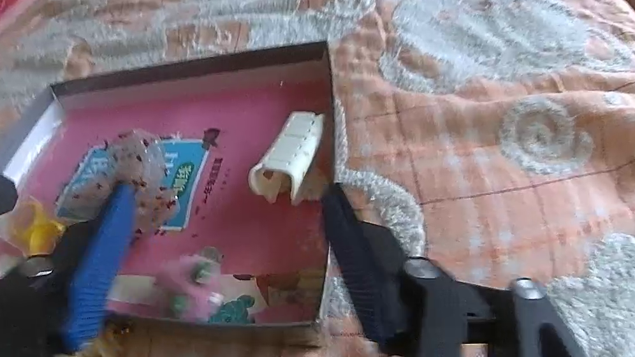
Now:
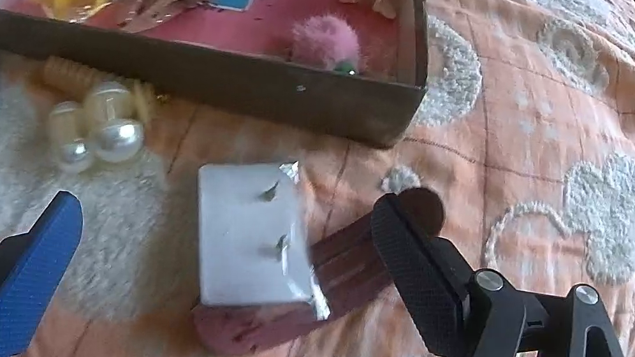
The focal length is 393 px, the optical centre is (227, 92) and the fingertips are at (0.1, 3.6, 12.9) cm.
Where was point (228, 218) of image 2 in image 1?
out of view
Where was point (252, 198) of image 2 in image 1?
out of view
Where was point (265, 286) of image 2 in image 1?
out of view
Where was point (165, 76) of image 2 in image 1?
[117, 321]
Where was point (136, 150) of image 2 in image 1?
out of view
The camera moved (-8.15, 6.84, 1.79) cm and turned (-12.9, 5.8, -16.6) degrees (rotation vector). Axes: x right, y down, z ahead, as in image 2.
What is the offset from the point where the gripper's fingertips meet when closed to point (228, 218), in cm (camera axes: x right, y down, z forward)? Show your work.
In image 1: out of view, so can't triangulate
Depth: about 14.8 cm
Right of the camera: about 0.0 cm
Down from the camera: about 4.9 cm
Offset = (right, down, depth) - fingertips = (0.0, 4.9, 14.8) - (0.1, 3.6, 12.9) = (-0.1, 1.3, 1.9) cm
Is that point where the fingertips would close? maybe
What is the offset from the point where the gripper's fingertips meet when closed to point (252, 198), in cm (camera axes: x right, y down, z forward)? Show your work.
In image 1: out of view, so can't triangulate
Depth: about 15.3 cm
Right of the camera = (x - centre x) * depth / focal length = (252 - 227) * 15.3 / 393 = 1.0 cm
Down from the camera = (y - centre y) * depth / focal length = (198 - 92) * 15.3 / 393 = 4.1 cm
Offset = (right, down, depth) - fingertips = (1.0, 4.1, 15.3) - (0.1, 3.6, 12.9) = (0.9, 0.5, 2.4) cm
Is that point where the fingertips would close? no
